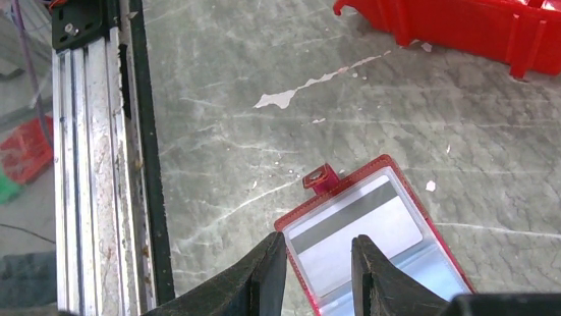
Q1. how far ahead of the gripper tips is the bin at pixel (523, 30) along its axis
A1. approximately 0.140 m

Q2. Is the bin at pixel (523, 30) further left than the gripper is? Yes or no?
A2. no

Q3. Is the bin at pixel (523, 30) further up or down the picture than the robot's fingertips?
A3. up

